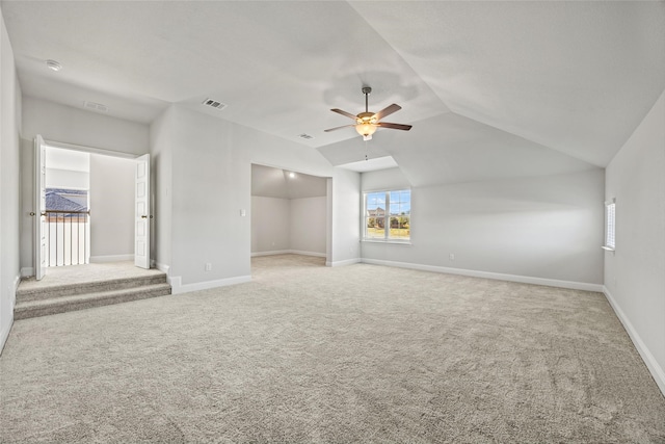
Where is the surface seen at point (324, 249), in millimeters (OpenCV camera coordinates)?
(-270, 937, 10070)

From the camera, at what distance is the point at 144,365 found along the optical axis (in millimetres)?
2426

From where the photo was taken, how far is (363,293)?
4879mm

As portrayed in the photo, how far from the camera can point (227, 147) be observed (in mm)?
5383

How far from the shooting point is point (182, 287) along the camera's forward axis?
4.78 metres

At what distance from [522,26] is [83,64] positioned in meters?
4.56

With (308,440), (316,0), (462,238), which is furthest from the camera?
(462,238)

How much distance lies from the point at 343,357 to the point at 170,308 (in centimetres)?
270

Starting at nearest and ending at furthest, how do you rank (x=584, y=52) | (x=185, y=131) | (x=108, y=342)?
(x=584, y=52), (x=108, y=342), (x=185, y=131)

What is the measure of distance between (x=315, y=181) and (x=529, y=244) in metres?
6.05

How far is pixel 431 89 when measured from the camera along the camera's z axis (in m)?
3.90

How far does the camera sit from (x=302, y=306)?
13.6 feet

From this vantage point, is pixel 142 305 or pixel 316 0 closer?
pixel 316 0

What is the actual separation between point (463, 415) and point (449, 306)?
99.3 inches

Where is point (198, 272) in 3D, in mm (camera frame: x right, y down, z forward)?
(-2301, 877, 5004)

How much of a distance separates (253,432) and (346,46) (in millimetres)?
3349

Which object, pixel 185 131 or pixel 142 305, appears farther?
pixel 185 131

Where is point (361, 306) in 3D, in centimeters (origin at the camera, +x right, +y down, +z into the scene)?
(41, 121, 417)

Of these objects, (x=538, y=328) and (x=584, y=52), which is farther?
(x=538, y=328)

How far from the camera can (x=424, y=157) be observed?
6254 mm

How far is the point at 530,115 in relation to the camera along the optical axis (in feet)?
11.5

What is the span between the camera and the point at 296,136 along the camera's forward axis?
621 centimetres

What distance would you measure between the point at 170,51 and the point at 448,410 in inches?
165
